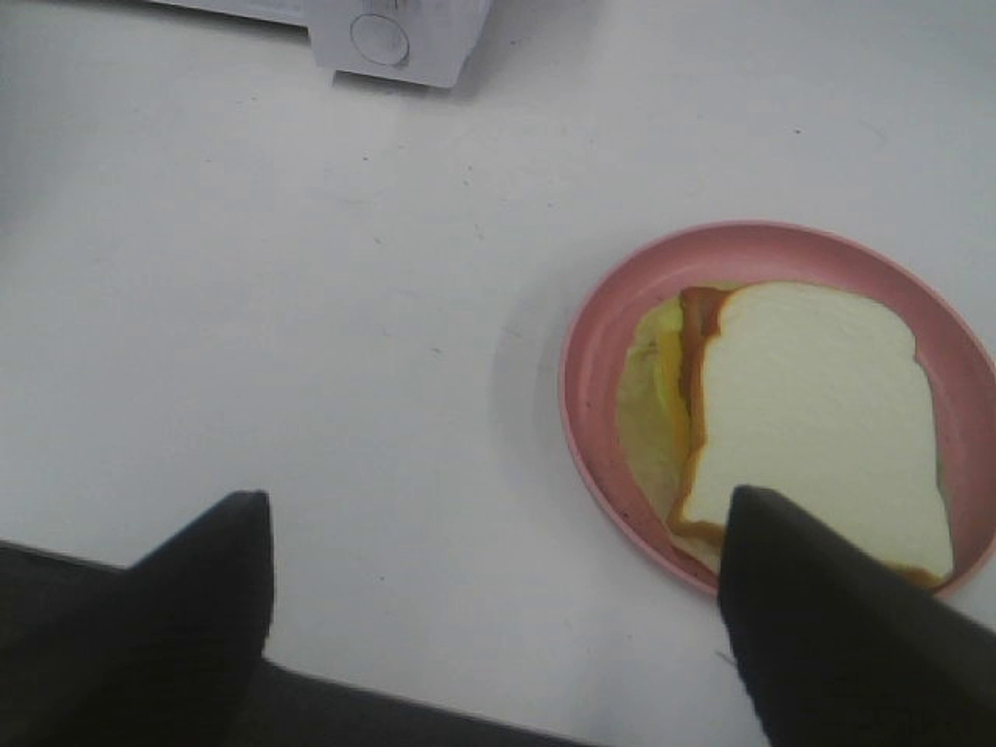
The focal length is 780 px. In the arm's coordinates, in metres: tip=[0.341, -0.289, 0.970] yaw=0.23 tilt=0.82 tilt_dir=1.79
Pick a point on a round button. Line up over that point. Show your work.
Round button: at (378, 38)
Where the gripper would land: (476, 660)
Error right in the picture ~ -0.062 m
Error up in the picture ~ 0.345 m
Picture right, in the arm's axes = (cos(yaw), sin(yaw)) = (cos(0.23), sin(0.23)) = (0.974, 0.228)
Picture up, in the arm's axes = (-sin(yaw), cos(yaw)) = (-0.228, 0.974)
Move = error right * picture right + error up * picture up = -0.062 * (0.974, 0.228) + 0.345 * (-0.228, 0.974) = (-0.139, 0.322) m
New position = tip + move = (0.341, -0.289) + (-0.139, 0.322) = (0.202, 0.033) m
Distance to move = sqrt((-0.139)**2 + 0.322**2) = 0.351 m
Already lined up (within 0.02 m)? 0.351 >= 0.02, so no
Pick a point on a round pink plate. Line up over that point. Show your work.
Round pink plate: at (724, 252)
Where the gripper would land: (476, 660)
Error right in the picture ~ 0.133 m
Error up in the picture ~ 0.206 m
Picture right, in the arm's axes = (cos(yaw), sin(yaw)) = (cos(0.23), sin(0.23)) = (0.974, 0.228)
Picture up, in the arm's axes = (-sin(yaw), cos(yaw)) = (-0.228, 0.974)
Move = error right * picture right + error up * picture up = 0.133 * (0.974, 0.228) + 0.206 * (-0.228, 0.974) = (0.083, 0.231) m
New position = tip + move = (0.341, -0.289) + (0.083, 0.231) = (0.424, -0.058) m
Distance to move = sqrt(0.083**2 + 0.231**2) = 0.245 m
Already lined up (within 0.02 m)? 0.245 >= 0.02, so no
